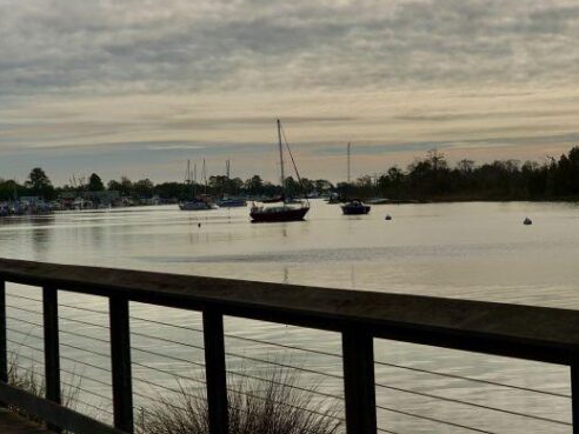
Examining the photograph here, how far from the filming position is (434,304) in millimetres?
3024

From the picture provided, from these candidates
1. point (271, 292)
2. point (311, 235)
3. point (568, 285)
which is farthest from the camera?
point (311, 235)

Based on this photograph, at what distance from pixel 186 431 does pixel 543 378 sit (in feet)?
23.8

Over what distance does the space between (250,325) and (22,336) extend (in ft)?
13.9

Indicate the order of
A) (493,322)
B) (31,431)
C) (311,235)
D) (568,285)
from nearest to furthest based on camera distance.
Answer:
1. (493,322)
2. (31,431)
3. (568,285)
4. (311,235)

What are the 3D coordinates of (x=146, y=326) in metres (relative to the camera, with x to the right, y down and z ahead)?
(-3.05, 2.34, 21.57)

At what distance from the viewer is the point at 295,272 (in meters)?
40.0

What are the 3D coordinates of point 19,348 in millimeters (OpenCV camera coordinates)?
(-4492, 2197, 16952)

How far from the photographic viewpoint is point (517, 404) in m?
12.9

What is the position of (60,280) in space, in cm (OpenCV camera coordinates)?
(-120, 33, 532)

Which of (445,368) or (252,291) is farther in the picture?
(445,368)

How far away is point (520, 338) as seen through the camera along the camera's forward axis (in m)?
2.58

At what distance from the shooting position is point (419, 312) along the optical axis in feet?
9.93

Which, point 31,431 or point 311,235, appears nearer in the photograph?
point 31,431

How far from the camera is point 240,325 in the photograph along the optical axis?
2011 cm

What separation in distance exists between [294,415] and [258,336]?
429 inches

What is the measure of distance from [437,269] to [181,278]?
3543 centimetres

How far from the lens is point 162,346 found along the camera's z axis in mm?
18436

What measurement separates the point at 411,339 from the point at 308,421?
485 centimetres

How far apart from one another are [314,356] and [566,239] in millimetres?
46365

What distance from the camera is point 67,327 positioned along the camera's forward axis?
21671mm

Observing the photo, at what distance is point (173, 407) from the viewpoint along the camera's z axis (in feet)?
26.5

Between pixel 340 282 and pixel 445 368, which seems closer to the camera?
pixel 445 368
